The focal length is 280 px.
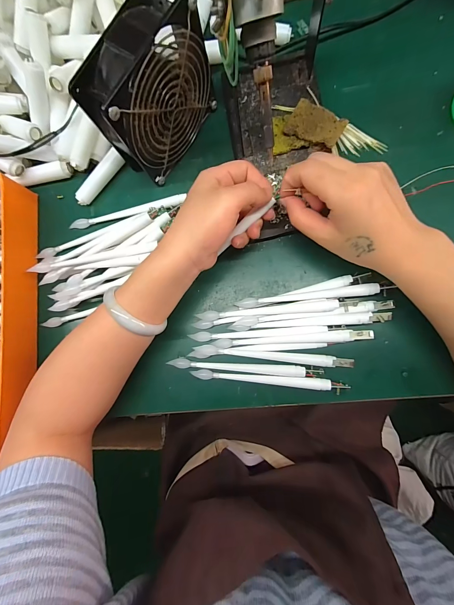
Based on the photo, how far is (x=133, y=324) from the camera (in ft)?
0.82

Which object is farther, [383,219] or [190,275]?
[190,275]

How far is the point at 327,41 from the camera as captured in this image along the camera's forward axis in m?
0.32

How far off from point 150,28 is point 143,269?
18.5 centimetres

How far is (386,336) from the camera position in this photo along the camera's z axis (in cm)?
28.8

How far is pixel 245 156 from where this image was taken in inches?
12.21

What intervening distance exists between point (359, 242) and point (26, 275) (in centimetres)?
34.8

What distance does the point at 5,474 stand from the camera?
22.8 cm

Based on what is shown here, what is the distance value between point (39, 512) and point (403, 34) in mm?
575

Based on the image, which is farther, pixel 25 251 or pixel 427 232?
pixel 25 251

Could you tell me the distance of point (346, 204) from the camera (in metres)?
0.21

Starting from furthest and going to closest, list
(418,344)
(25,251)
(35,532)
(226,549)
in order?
(25,251)
(418,344)
(226,549)
(35,532)

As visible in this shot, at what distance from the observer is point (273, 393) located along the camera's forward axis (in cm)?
29.7

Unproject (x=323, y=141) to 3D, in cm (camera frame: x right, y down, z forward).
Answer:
(9.9, -16.4, 28.6)

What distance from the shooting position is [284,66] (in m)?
0.31

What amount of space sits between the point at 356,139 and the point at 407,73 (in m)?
0.10

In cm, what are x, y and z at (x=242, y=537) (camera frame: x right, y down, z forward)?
(1.2, 19.1, 22.8)

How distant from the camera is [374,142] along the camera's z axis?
307 millimetres

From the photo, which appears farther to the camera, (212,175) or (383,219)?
(212,175)

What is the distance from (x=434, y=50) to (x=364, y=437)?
19.70 inches

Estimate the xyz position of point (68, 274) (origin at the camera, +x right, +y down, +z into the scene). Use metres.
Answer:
(-0.185, -0.033, 0.327)

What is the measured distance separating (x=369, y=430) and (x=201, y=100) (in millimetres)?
499

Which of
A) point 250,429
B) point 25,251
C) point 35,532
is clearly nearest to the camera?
point 35,532
